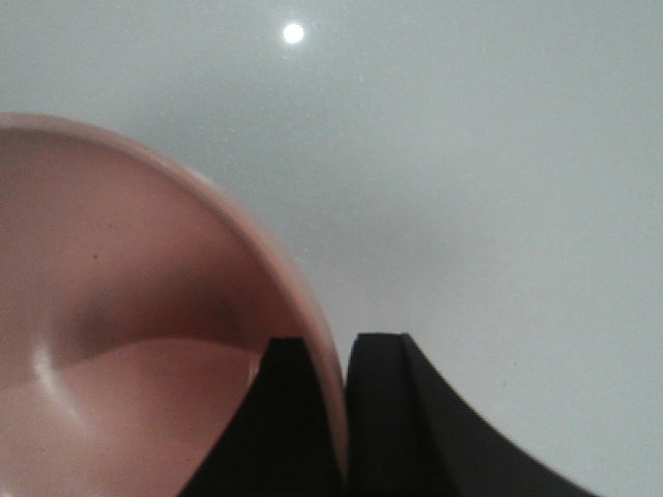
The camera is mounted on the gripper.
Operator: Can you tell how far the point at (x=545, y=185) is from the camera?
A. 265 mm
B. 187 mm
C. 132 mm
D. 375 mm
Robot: A
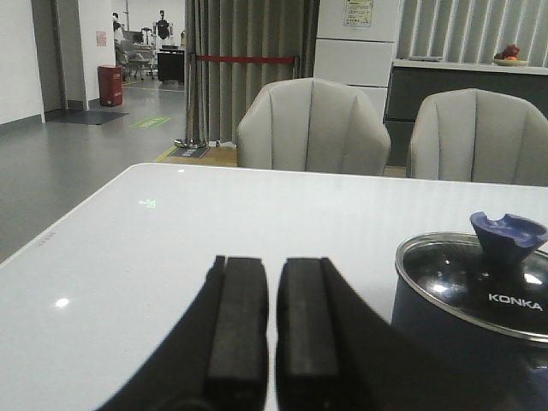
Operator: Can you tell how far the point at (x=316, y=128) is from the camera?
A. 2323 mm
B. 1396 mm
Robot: B
